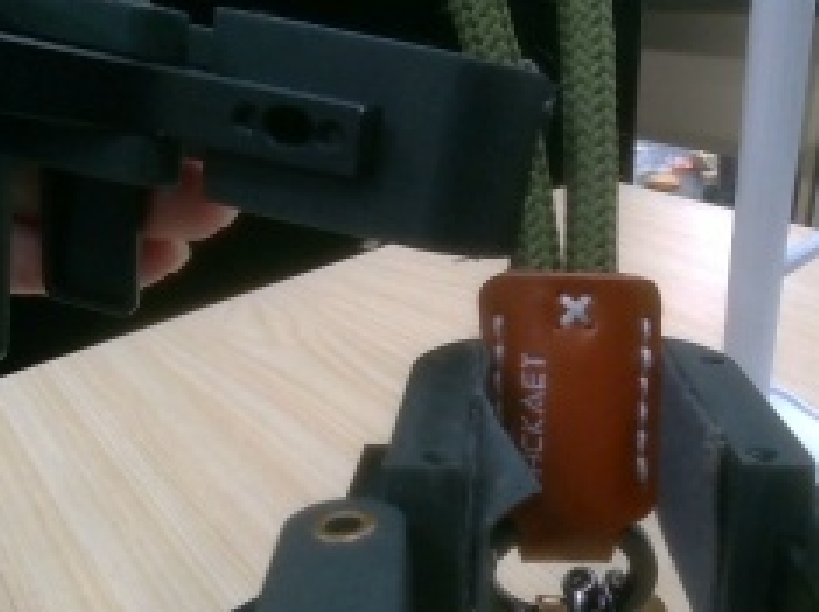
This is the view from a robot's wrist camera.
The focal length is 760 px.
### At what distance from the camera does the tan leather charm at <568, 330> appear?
81 mm

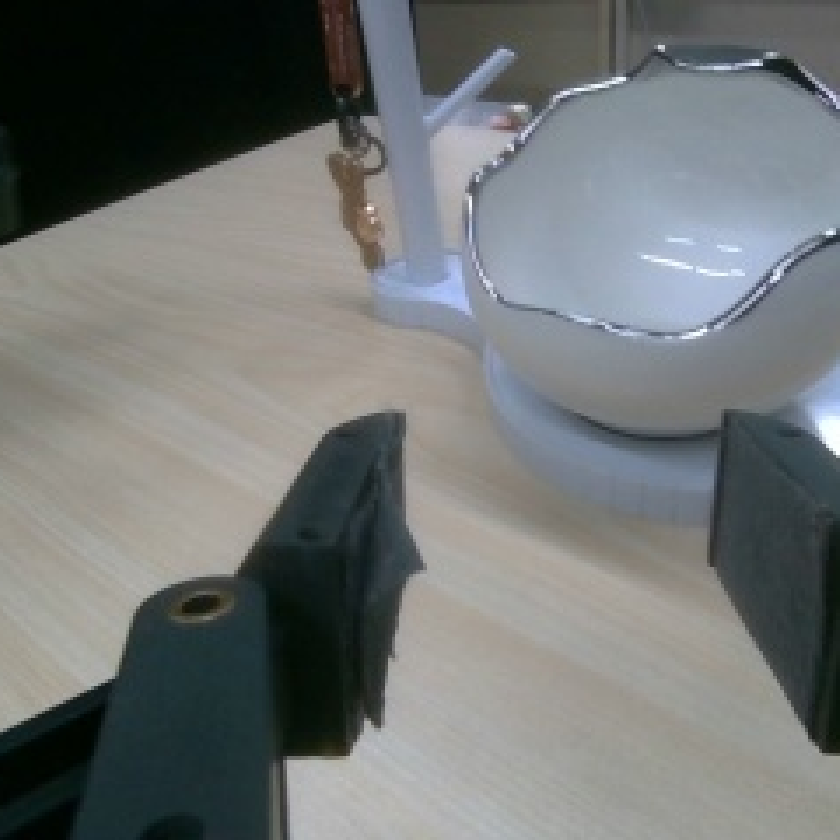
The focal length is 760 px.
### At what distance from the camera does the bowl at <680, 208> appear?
285 mm

